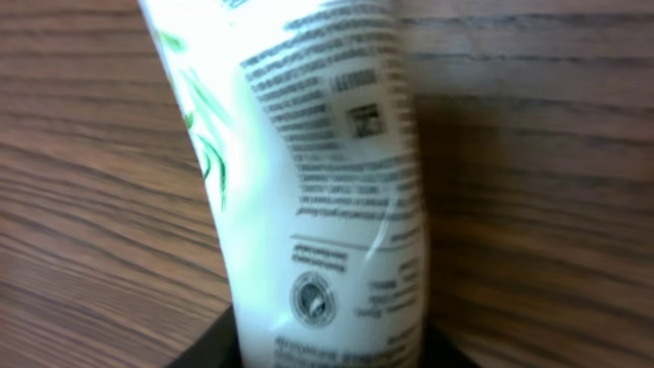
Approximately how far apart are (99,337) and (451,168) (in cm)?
15.5

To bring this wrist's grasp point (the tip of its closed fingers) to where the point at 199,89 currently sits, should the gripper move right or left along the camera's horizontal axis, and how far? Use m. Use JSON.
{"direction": "left", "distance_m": 0.026}

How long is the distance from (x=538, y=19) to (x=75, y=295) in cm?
19.0

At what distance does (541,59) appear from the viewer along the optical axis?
0.080 metres

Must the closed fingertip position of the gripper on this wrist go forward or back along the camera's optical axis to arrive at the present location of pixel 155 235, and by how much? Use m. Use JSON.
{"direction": "forward", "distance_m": 0.027}

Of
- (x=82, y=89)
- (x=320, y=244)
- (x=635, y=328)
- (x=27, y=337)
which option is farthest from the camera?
(x=27, y=337)

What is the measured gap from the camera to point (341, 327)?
0.061m

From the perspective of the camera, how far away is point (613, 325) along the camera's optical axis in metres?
0.085

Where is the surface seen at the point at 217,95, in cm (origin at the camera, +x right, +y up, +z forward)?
(-2.2, 1.8, 6.7)

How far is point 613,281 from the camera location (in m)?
0.083

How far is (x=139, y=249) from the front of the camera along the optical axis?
125 mm

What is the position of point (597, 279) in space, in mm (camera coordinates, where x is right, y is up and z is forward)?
(70, -25, 84)

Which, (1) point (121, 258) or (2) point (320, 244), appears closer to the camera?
(2) point (320, 244)

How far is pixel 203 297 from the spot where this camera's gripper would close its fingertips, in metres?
0.051

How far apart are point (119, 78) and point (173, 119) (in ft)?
0.086

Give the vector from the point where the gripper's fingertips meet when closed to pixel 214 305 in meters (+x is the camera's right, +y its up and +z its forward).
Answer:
(-0.040, -0.009, 0.025)

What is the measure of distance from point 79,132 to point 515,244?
0.153m

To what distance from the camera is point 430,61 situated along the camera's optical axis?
0.285 ft

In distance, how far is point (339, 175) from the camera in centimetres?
6.3

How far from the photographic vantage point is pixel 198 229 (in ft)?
0.380

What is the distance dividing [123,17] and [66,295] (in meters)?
0.117

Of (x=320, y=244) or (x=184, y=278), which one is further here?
(x=184, y=278)

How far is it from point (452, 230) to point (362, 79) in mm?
53

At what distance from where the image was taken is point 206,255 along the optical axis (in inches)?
4.59

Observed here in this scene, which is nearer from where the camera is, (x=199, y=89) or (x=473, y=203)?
(x=199, y=89)

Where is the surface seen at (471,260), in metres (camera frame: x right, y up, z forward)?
(0.041, -0.022, 0.092)

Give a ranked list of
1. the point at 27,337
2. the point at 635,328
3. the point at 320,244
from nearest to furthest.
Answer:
the point at 320,244, the point at 635,328, the point at 27,337
